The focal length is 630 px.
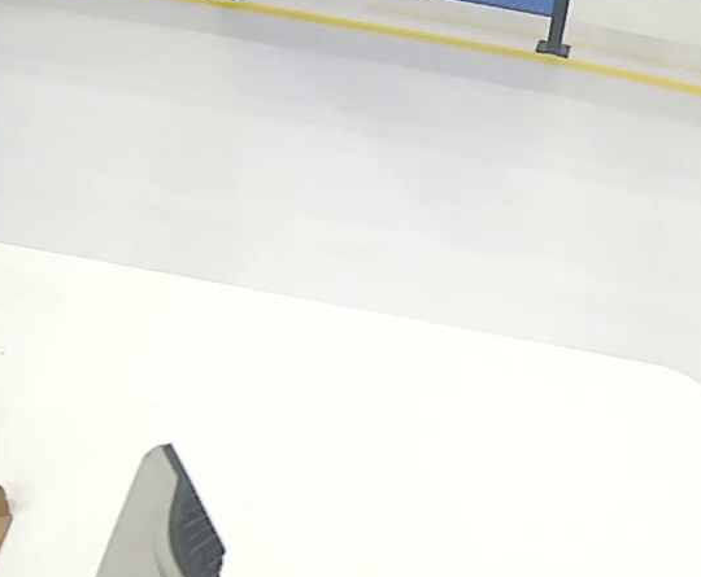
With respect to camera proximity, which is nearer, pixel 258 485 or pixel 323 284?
pixel 258 485

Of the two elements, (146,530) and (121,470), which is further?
(121,470)

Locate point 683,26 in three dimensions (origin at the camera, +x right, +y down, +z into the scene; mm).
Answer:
(1399, -1115, 2581)

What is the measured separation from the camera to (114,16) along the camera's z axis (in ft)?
9.867

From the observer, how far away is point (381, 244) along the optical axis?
67.79 inches

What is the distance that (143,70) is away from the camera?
257.6 centimetres

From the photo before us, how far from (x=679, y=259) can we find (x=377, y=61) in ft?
4.974

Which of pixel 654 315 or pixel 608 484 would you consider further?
pixel 654 315

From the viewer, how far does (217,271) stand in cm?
164.4

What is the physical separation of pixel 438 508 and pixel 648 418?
162 mm

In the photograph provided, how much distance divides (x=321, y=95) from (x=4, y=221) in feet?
3.730

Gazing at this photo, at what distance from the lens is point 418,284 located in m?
1.585

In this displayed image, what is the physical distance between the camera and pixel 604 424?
375 mm

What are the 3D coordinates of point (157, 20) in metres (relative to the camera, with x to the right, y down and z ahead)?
(-0.775, -1.116, 2.981)

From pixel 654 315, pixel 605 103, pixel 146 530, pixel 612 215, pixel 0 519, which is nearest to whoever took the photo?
pixel 146 530

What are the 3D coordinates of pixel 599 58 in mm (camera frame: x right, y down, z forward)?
(1113, -1026, 2783)

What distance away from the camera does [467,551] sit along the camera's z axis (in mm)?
309

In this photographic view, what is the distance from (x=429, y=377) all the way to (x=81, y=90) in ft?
7.727

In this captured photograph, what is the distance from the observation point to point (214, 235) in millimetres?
1763

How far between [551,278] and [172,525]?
159.6 cm

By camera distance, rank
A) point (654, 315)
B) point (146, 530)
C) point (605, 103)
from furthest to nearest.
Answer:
1. point (605, 103)
2. point (654, 315)
3. point (146, 530)

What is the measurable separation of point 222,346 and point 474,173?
5.579 ft

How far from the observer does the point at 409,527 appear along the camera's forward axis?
0.323m
